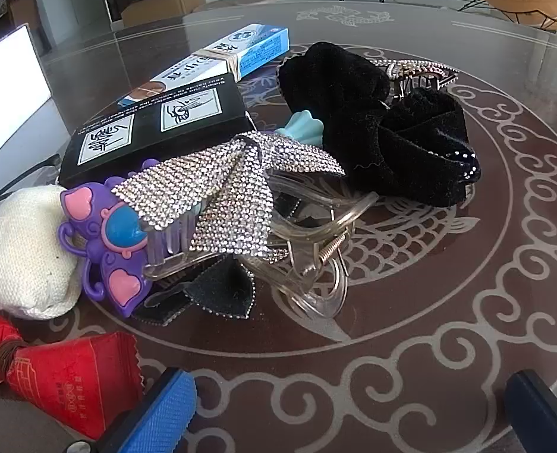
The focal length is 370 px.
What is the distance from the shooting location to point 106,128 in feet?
0.589

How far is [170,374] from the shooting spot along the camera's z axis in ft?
0.337

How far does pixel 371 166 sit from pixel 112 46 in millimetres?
493

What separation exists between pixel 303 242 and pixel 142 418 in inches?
2.66

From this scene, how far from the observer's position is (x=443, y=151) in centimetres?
13.8

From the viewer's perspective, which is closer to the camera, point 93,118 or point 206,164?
point 206,164

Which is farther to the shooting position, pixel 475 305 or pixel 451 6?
pixel 451 6

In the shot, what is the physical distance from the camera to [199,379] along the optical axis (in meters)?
0.118

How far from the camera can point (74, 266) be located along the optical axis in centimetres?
13.8

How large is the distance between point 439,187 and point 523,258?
49mm

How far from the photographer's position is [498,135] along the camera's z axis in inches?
7.36

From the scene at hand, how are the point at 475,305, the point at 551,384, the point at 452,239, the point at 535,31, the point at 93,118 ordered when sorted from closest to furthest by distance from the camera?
1. the point at 551,384
2. the point at 475,305
3. the point at 452,239
4. the point at 93,118
5. the point at 535,31

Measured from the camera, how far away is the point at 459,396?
0.320 feet

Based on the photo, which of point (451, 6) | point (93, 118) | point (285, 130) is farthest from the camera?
point (451, 6)

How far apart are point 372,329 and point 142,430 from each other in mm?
82

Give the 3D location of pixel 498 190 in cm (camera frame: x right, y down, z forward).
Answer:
(10.6, -2.0, 15.6)

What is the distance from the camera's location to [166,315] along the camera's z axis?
13.7 cm

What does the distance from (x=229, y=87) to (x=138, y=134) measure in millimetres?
53

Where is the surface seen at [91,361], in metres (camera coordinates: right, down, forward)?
(-0.061, 0.039, 0.099)

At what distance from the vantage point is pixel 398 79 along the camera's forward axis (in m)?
0.174

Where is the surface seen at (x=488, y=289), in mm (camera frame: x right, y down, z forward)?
(80, 23, 122)

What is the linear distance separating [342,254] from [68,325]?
0.413ft

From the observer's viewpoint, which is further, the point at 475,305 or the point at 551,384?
the point at 475,305
